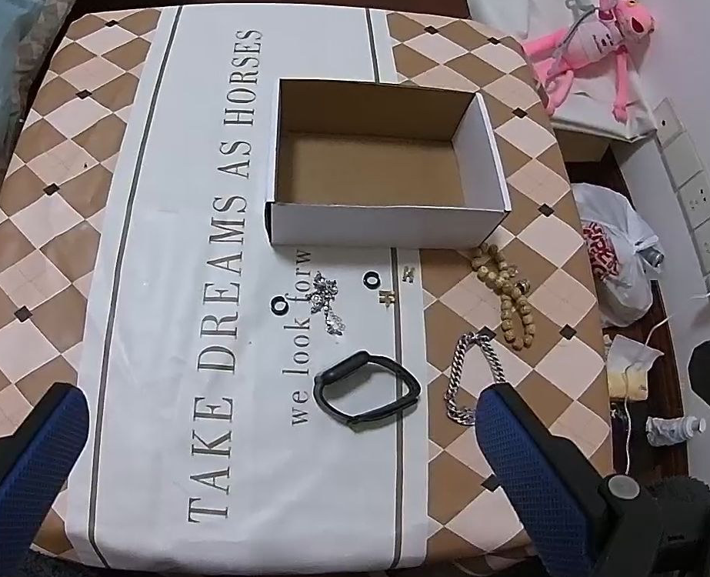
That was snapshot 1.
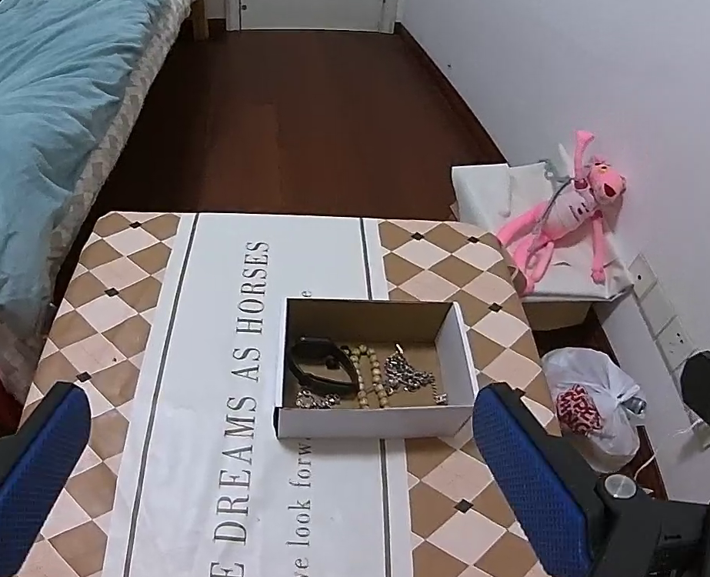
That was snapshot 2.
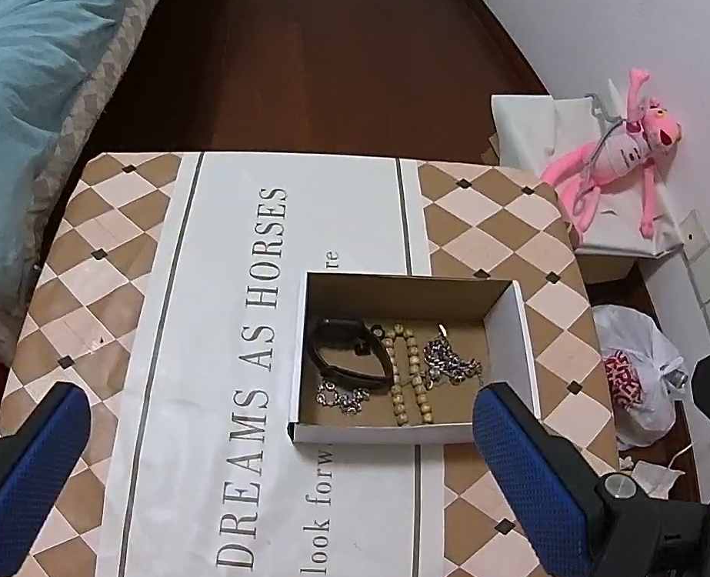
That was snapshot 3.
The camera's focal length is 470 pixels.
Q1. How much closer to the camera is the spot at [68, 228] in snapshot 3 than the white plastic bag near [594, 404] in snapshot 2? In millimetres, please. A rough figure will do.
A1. 368mm

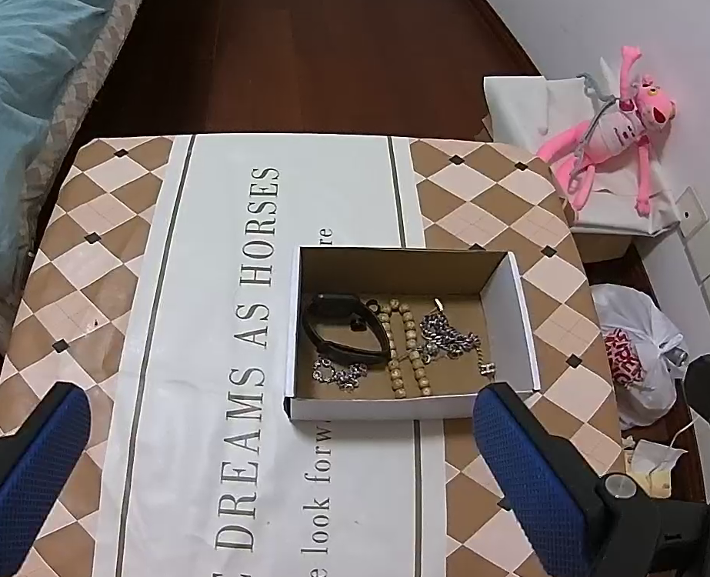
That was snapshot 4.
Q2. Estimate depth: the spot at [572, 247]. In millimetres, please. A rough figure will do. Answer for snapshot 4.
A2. ~479mm

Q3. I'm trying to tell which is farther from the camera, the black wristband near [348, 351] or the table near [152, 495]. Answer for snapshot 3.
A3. The black wristband

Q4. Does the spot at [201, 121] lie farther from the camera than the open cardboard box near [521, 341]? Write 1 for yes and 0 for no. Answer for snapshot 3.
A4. 1

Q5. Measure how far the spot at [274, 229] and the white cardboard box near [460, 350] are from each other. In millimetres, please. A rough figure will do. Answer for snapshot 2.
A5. ~301mm

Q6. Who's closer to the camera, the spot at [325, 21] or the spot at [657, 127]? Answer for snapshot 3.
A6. The spot at [657, 127]

